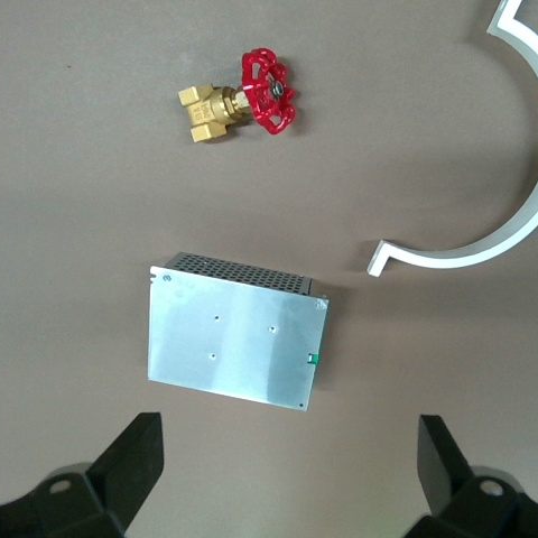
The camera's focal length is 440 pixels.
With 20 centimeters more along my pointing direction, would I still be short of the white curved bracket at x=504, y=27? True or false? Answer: false
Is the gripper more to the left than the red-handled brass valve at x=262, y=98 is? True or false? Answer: false
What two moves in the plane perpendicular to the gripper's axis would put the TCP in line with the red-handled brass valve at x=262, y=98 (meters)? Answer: Move 0.023 meters to the left and 0.159 meters up.
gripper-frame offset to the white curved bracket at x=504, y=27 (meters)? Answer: The hand-frame displacement from the fingertips to the white curved bracket at x=504, y=27 is 0.121 meters to the right, 0.199 meters up and 0.107 meters forward.
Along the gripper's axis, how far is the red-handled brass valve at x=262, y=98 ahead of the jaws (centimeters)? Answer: Roughly 11.0 centimeters.
